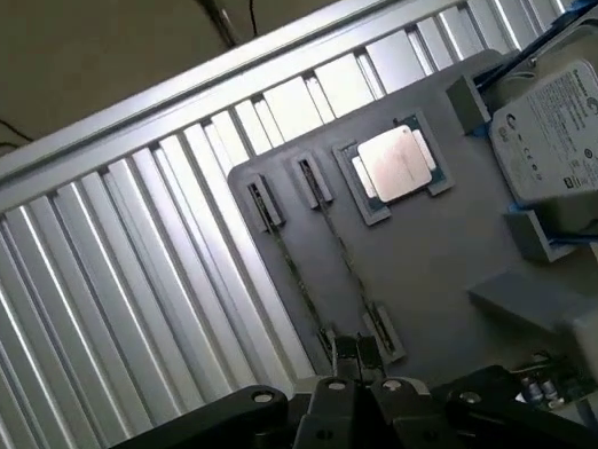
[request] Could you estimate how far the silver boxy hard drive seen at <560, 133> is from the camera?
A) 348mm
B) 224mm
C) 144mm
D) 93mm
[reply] B)
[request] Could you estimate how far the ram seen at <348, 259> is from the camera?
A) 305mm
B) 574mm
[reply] A)
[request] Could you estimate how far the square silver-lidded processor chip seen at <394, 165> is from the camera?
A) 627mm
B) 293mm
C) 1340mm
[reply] B)
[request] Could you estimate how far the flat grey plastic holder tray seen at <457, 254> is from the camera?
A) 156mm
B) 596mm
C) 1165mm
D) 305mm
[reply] D)
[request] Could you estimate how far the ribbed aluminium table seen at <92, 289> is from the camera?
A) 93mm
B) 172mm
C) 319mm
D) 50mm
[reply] C)
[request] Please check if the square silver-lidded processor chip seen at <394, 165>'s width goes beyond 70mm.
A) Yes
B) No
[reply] B)
